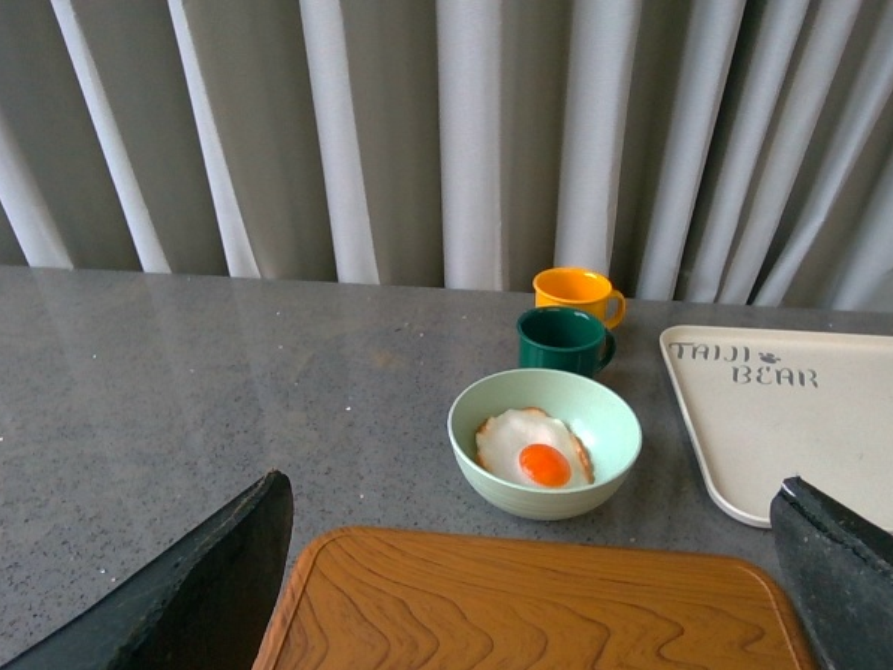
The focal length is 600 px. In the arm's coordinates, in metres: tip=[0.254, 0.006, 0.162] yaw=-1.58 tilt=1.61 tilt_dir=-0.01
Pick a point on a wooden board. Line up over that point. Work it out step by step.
Wooden board: pixel (534, 630)
Going straight down, the gripper lands: below the picture
Gap right in the picture ≈ 0.031 m
Gap up in the picture ≈ 0.135 m
Picture right, in the arm's axes = (cos(yaw), sin(yaw)) = (cos(-1.58), sin(-1.58)) = (-0.009, -1.000)
Picture up, in the arm's axes = (-sin(yaw), cos(yaw)) = (1.000, -0.009)
Move = gap right * picture right + gap up * picture up = 0.031 * (-0.009, -1.000) + 0.135 * (1.000, -0.009) = (0.135, -0.032) m
Goal = tip + move = (0.254, 0.006) + (0.135, -0.032) = (0.389, -0.026) m
Distance to move = sqrt(0.135^2 + (-0.032)^2) = 0.139 m
Lined up before moving (within 0.02 m)? 0.139 >= 0.02, so no
